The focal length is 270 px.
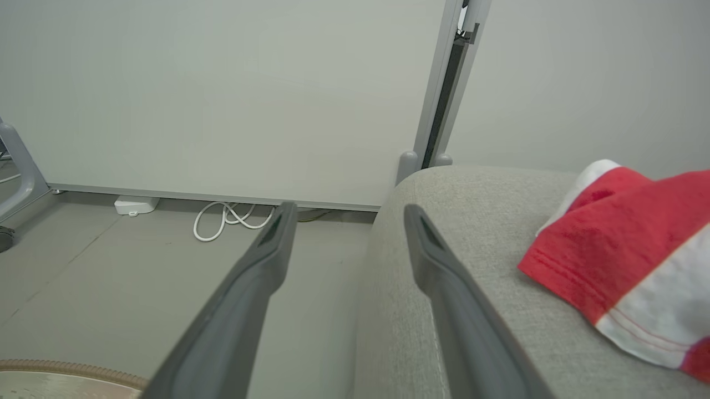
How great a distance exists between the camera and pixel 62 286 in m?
0.53

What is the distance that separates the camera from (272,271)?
0.08 m

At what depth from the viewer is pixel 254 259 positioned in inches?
3.03

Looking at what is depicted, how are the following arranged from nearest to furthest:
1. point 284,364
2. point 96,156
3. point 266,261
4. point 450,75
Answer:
point 266,261 < point 284,364 < point 450,75 < point 96,156

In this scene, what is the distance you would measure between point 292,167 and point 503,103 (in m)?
0.48

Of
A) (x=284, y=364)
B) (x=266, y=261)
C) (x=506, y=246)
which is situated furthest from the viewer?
(x=284, y=364)

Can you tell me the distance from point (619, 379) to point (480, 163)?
0.56 metres

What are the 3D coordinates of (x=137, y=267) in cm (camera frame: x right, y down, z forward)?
(-48.0, 15.4, 59.1)

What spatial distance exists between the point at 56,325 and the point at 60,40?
0.55 m

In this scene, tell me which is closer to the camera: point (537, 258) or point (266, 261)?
point (266, 261)

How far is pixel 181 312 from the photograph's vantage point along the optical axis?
519 millimetres

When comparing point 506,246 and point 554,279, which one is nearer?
point 554,279

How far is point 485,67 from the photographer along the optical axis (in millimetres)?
515

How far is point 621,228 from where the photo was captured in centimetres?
15.1

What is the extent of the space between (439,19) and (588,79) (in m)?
0.33

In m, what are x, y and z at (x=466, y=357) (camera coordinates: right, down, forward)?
(0.024, 0.034, 0.057)

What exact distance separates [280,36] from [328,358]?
0.59 metres

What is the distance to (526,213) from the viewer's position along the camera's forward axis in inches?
9.84

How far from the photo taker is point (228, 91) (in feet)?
1.80

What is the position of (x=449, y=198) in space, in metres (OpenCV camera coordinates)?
(0.102, 0.000, 0.286)

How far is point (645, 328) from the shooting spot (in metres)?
0.13

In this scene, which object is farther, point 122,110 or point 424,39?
point 122,110

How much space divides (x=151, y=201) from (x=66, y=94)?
30.7 centimetres
